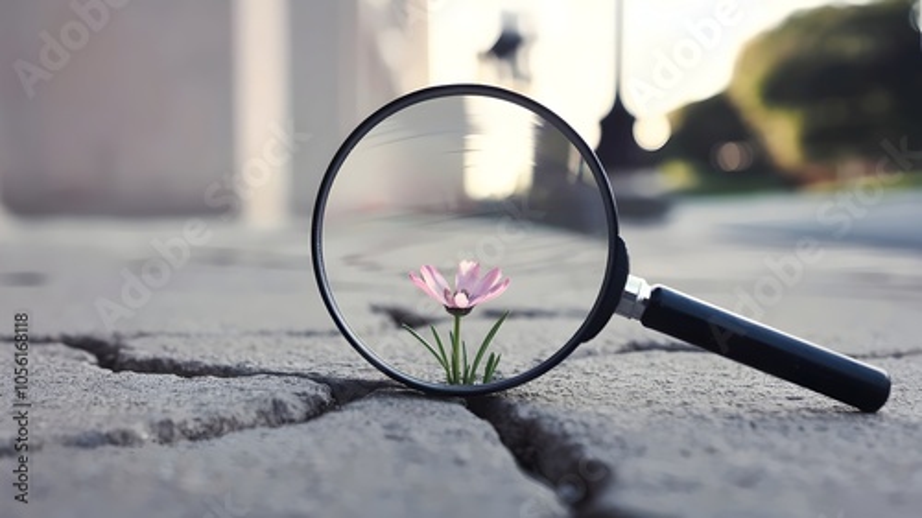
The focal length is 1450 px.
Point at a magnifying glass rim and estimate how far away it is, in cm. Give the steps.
Location: (605, 198)
Edge pixels: (332, 161), (609, 312)
Size in the image = sqrt((609 - 332)**2 + (312 - 161)**2) = 315 px
Physical size ~ 9.8 cm
Depth = focal length * physical size / size in the image = 1450 * 9.8 / 315 = 45.1 cm
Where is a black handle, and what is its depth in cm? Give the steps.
Location: (768, 349)
Edge pixels: (648, 303), (887, 395)
Size in the image = sqrt((887 - 648)**2 + (395 - 303)**2) = 256 px
Physical size ~ 8.0 cm
Depth = focal length * physical size / size in the image = 1450 * 8.0 / 256 = 45.3 cm
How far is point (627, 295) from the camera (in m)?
0.451
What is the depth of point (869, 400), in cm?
44.5
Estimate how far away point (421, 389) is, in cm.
45.9
